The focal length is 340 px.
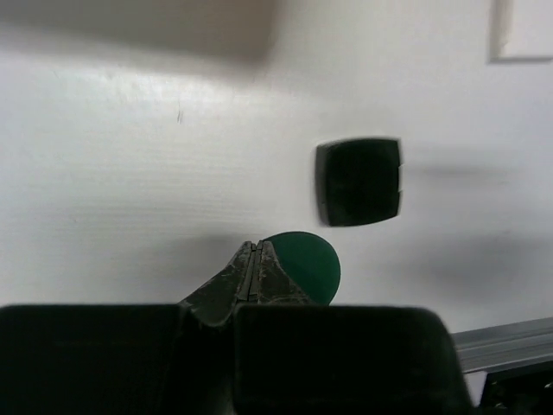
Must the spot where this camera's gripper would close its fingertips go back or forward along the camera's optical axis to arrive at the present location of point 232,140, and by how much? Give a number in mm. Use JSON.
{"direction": "forward", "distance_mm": 93}

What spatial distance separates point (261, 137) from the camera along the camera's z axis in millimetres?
248

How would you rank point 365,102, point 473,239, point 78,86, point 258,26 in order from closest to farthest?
1. point 78,86
2. point 258,26
3. point 365,102
4. point 473,239

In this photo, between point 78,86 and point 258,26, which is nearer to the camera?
point 78,86

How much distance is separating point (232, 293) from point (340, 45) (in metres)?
0.225

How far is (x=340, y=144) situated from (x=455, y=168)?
12.6cm

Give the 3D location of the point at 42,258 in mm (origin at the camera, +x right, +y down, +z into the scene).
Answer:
(-152, 32, 224)

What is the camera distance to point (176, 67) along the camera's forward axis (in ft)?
0.730

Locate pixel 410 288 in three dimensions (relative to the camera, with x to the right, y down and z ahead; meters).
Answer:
(0.132, 0.073, 0.317)

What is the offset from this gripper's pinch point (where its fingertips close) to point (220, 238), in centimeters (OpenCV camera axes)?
(-3.2, 0.4, 10.6)

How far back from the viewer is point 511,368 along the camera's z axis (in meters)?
0.373

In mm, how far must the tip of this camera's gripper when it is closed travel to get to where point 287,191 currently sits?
119

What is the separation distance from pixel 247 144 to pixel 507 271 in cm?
30.4

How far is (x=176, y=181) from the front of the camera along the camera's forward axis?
0.780ft

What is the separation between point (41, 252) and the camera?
0.223 meters

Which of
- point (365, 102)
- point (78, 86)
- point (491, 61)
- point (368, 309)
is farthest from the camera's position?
point (491, 61)

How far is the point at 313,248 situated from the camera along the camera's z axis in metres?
0.156

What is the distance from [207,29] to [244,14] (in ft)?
0.089

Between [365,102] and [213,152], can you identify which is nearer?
[213,152]

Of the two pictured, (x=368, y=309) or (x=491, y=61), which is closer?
(x=368, y=309)

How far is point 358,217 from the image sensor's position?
26.4cm

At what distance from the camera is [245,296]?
0.279 feet

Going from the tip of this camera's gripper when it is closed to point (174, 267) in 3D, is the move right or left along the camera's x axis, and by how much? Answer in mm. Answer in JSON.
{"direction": "left", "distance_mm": 65}

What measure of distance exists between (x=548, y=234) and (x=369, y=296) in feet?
0.708

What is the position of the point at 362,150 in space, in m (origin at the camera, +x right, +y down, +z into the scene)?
(0.069, -0.045, 0.253)

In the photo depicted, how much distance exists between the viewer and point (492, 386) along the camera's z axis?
1.220 ft

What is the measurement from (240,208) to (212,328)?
214 mm
